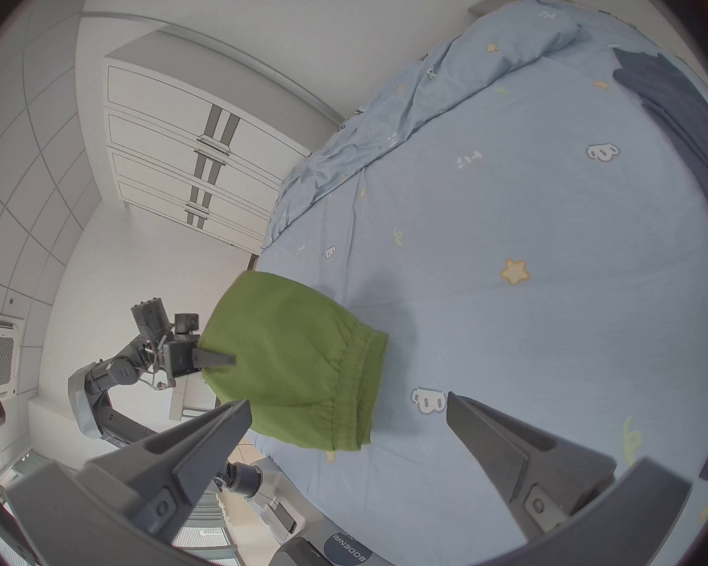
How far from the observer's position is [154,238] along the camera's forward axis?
1981mm

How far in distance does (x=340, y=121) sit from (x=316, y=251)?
135.1 cm

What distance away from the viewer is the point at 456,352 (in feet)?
0.835

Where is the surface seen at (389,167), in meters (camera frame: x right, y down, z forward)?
(0.095, -0.306, 0.532)

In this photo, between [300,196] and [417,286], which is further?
[300,196]

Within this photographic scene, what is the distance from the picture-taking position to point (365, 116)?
2.164ft

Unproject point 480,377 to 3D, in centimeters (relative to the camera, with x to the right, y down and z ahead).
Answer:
(15.2, 11.0, 21.9)

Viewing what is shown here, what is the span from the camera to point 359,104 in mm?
1283

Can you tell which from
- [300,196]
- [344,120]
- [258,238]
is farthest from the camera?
[258,238]

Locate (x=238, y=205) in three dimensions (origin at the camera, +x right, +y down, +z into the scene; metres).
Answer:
(-0.978, -0.682, 1.640)

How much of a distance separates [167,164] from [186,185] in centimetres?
24.5

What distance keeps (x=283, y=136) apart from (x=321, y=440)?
1409 mm

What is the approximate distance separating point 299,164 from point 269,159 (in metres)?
0.229

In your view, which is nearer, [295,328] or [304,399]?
[304,399]

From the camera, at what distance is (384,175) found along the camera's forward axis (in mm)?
533

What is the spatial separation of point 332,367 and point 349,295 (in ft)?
0.688

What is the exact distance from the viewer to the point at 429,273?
1.090 ft

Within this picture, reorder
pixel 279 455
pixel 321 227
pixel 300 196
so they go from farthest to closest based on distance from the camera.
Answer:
pixel 300 196 → pixel 321 227 → pixel 279 455

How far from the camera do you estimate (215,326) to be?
26.7 centimetres

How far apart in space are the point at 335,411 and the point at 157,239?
10.068ft

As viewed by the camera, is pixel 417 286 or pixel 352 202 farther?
pixel 352 202

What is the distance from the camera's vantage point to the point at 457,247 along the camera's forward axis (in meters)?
0.309

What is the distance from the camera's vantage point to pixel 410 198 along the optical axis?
0.427 m
